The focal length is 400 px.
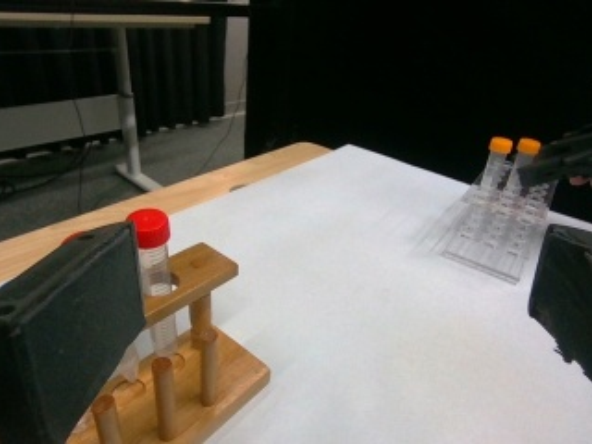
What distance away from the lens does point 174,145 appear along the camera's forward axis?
7.613 ft

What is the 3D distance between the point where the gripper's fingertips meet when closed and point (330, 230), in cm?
35.2

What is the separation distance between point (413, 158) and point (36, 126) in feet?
4.541

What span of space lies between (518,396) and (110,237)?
1.025 ft

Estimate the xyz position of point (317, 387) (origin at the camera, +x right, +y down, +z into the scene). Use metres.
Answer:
(0.015, 0.115, 0.278)

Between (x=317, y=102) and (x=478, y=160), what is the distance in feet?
2.088

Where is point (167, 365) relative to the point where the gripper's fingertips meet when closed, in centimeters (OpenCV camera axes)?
(-7.3, 6.3, 8.3)

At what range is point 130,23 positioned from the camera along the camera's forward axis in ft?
3.706

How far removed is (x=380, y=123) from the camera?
49.23 inches

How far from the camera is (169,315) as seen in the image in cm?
21.9

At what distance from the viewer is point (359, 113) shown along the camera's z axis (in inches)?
51.36

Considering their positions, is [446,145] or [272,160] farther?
[446,145]

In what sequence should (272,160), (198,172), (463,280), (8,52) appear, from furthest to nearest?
(198,172)
(8,52)
(272,160)
(463,280)

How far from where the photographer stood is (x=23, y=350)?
0.185 feet

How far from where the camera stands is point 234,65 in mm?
2717

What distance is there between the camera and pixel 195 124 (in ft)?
8.695

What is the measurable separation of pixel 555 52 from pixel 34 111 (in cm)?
164.9

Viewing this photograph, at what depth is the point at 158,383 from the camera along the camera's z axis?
0.197 meters

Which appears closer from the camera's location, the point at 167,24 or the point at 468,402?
the point at 468,402

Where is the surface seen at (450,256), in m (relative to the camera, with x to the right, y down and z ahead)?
(0.170, 0.038, 0.440)

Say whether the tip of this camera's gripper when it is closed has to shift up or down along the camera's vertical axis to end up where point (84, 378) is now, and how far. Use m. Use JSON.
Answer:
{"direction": "down", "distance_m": 0.020}

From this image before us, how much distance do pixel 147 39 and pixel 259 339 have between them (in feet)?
7.418

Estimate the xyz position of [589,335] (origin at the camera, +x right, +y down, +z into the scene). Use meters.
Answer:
(0.055, 0.021, 0.074)

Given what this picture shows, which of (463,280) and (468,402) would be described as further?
(463,280)

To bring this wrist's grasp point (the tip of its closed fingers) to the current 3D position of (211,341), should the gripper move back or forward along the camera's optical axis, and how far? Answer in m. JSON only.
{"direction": "forward", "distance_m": 0.103}

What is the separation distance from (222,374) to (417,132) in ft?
3.390

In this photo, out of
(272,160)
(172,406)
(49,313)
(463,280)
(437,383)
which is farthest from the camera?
(272,160)
